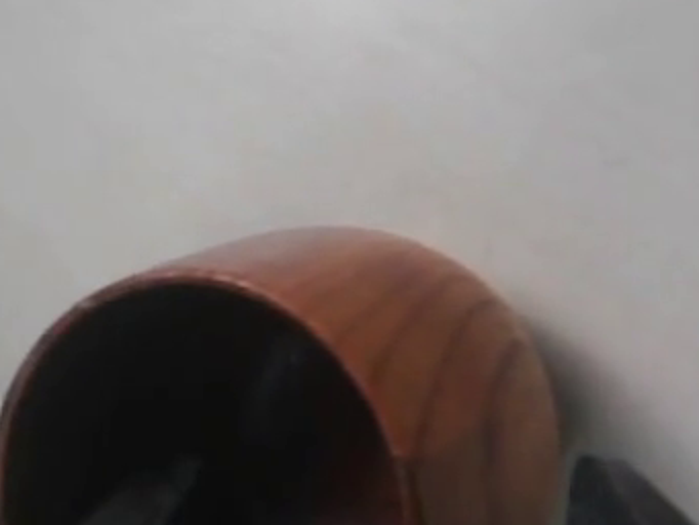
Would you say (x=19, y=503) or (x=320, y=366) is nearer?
(x=19, y=503)

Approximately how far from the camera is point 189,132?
0.738ft

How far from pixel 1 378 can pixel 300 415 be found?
0.293ft

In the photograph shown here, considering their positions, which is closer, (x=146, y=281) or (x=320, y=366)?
(x=146, y=281)

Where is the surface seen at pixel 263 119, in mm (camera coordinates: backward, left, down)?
(-217, 18, -30)

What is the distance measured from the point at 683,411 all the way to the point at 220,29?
124mm

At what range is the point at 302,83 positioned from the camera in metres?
0.213

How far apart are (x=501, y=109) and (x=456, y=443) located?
8.4cm

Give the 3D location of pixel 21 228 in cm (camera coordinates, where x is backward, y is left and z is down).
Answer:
(-24.5, 7.8, -0.8)

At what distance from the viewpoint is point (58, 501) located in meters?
0.156

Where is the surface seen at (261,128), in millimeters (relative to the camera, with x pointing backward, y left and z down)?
(-217, 19, -29)

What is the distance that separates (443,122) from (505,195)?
0.064 feet

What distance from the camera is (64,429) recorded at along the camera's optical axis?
6.13 inches

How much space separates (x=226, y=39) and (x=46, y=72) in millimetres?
49

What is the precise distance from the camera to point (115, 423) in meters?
0.167

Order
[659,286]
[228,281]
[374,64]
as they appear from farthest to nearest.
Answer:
1. [374,64]
2. [659,286]
3. [228,281]

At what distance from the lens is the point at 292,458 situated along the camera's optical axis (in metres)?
0.199

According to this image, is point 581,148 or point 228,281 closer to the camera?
point 228,281

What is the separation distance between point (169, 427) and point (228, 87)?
3.10 inches

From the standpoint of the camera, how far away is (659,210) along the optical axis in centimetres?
18.3

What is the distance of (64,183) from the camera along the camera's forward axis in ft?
0.786

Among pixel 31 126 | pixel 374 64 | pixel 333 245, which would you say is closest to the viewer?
pixel 333 245

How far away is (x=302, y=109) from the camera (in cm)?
21.3
